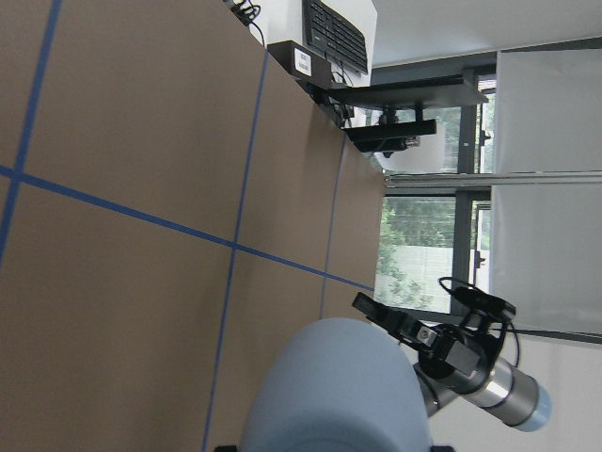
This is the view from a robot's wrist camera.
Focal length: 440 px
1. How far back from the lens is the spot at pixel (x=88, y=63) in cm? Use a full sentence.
Looking through the camera, the spot at pixel (x=88, y=63) is about 53.8cm away.
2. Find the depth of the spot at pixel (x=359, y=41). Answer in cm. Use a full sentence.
The distance from the camera to the spot at pixel (x=359, y=41) comes out to 152.3cm.
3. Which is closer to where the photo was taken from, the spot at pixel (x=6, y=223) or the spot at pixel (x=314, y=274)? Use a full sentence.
Depth-wise, of the spot at pixel (x=6, y=223) and the spot at pixel (x=314, y=274), the nearer is the spot at pixel (x=6, y=223).
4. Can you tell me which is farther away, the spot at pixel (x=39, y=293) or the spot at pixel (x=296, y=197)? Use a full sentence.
Of the spot at pixel (x=39, y=293) and the spot at pixel (x=296, y=197), the camera is farther from the spot at pixel (x=296, y=197).
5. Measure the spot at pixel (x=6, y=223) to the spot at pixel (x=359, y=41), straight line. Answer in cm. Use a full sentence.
The segment joining the spot at pixel (x=6, y=223) and the spot at pixel (x=359, y=41) has a length of 134.4cm.
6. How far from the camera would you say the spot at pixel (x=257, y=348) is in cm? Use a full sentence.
From the lens, the spot at pixel (x=257, y=348) is about 88.8cm away.
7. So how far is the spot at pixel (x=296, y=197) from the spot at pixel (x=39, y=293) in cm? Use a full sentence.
Measured in 3D, the distance from the spot at pixel (x=296, y=197) to the spot at pixel (x=39, y=293) is 60.9cm.
